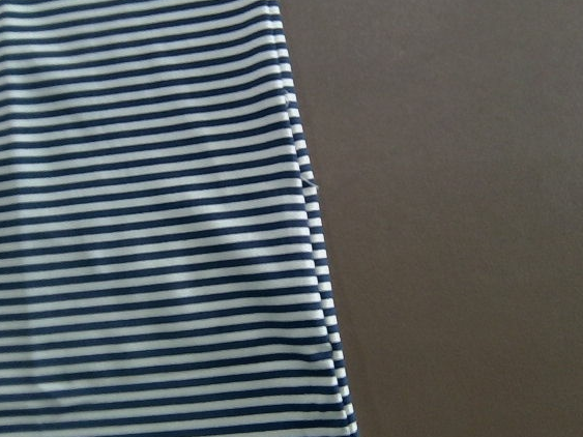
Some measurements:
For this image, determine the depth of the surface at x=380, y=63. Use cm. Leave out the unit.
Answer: 20
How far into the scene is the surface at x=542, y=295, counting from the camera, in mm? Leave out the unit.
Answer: 185
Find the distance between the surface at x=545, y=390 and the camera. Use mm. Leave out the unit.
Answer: 181
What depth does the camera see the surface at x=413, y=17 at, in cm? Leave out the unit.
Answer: 20
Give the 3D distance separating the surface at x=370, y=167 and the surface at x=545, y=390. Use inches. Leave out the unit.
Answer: 4
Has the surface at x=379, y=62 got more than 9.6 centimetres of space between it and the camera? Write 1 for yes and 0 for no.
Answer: 1
